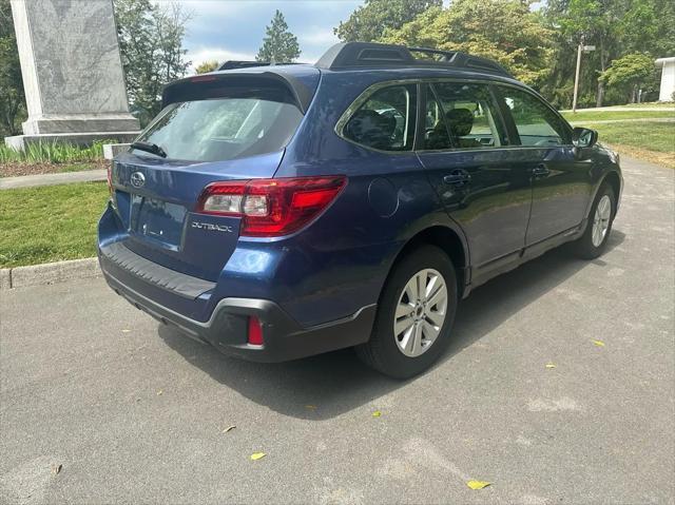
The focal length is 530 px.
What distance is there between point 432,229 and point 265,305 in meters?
1.21

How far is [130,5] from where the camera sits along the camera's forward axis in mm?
39625

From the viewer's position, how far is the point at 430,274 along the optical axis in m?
3.15

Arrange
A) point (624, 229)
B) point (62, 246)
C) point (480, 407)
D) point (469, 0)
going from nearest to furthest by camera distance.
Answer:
1. point (480, 407)
2. point (62, 246)
3. point (624, 229)
4. point (469, 0)

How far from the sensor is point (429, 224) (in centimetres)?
298

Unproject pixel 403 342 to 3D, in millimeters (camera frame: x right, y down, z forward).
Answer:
(380, 516, 3070)

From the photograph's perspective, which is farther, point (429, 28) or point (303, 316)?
point (429, 28)

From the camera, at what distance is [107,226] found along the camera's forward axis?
350cm

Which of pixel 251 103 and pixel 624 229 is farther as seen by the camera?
pixel 624 229

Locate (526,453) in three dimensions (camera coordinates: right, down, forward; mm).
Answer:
(890, 947, 2508)

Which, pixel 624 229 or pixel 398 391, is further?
pixel 624 229

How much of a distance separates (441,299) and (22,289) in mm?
3789

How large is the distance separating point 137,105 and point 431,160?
47.3 m

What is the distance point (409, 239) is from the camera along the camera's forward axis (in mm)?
2920

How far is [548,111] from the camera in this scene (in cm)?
455

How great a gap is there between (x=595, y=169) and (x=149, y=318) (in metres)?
4.15

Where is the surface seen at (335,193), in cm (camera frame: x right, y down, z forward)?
(-1, -28, 252)

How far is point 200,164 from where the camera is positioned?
263cm

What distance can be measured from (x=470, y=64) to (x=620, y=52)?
218 ft

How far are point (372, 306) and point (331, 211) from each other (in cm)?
57

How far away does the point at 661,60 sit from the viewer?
172 feet

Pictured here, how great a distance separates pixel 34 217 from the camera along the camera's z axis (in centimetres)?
663

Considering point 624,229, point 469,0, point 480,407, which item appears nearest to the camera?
point 480,407
